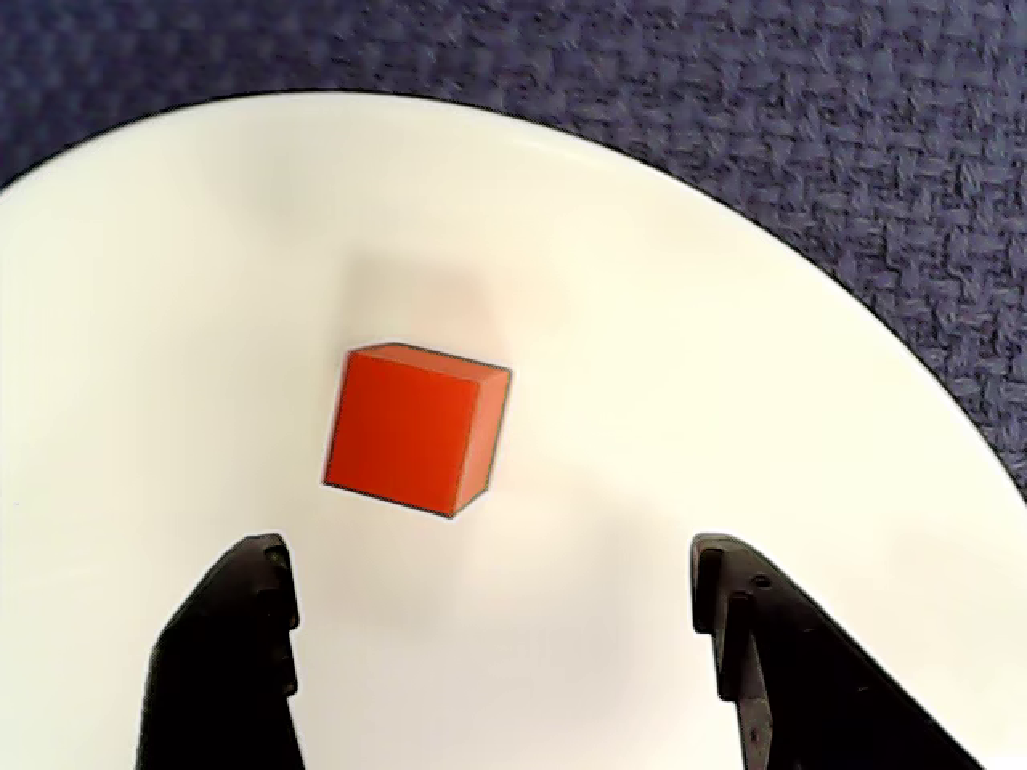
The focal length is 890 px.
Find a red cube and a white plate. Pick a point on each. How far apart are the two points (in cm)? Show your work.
Red cube: pixel (419, 416), depth: about 12.5 cm
White plate: pixel (498, 602), depth: about 14.5 cm
Difference in the image plane: about 3.4 cm
Depth difference = 14.5 - 12.5 = 2.0 cm
Straight-line distance = sqrt(difference in the image plane^2 + depth difference^2) = sqrt(3.4^2 + 2.0^2) = 3.9 cm
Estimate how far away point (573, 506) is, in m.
0.143
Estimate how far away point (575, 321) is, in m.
0.137
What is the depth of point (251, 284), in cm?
13.8
